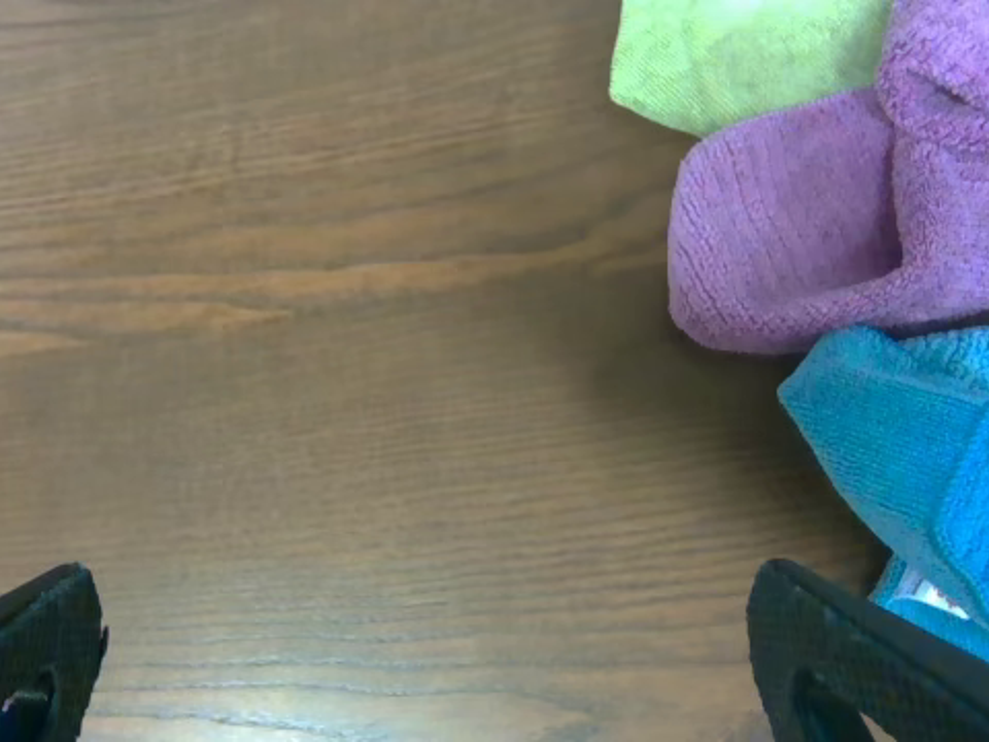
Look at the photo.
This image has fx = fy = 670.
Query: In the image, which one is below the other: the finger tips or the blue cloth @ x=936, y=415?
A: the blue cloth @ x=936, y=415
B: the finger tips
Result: B
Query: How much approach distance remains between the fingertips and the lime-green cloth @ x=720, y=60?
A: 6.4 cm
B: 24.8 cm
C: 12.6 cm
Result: B
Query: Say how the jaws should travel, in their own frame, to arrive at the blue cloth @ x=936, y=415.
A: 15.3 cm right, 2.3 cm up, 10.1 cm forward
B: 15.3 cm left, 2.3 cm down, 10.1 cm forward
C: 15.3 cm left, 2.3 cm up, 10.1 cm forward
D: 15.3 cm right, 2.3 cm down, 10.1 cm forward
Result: D
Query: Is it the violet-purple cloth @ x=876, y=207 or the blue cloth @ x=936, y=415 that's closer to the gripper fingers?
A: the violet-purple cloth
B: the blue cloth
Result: B
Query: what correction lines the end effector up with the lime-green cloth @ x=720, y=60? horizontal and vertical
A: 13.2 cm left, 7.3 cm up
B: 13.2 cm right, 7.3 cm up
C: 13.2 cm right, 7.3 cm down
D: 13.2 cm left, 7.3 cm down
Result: B
